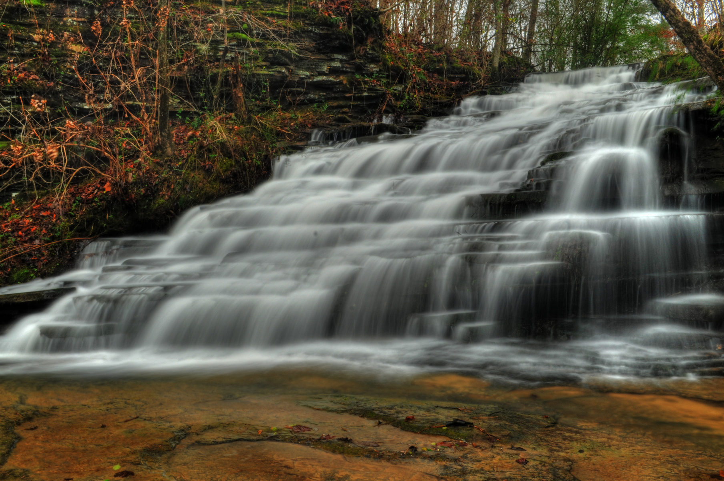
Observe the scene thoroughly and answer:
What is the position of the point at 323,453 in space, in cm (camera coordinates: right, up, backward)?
(-19, -105, -238)

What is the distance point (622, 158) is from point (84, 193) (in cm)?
923

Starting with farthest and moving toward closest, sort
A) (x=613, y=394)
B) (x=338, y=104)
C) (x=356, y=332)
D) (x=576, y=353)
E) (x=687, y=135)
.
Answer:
(x=338, y=104), (x=687, y=135), (x=356, y=332), (x=576, y=353), (x=613, y=394)

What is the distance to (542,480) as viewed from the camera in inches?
84.2

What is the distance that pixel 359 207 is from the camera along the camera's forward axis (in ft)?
27.1

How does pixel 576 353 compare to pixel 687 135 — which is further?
pixel 687 135

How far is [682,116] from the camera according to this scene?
7387 millimetres

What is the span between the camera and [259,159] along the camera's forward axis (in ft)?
34.7

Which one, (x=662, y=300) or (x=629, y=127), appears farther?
(x=629, y=127)

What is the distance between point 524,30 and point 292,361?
19837mm

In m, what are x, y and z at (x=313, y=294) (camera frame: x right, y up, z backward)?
(-0.60, -0.67, -6.01)

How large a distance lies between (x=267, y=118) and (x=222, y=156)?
2237mm

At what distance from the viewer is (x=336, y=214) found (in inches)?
327

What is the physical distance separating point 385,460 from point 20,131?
1056cm

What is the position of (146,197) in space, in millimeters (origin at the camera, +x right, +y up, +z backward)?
(-4059, 803, -9306)

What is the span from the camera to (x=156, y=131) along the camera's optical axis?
10.2 metres

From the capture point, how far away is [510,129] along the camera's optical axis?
10473mm

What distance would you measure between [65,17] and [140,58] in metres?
1.56

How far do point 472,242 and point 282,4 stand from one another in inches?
420

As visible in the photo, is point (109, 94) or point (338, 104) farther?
point (338, 104)

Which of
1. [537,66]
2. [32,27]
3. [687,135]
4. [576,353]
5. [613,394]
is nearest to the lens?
[613,394]

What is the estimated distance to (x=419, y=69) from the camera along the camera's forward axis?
14.3 metres

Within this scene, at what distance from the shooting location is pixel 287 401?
3506 millimetres
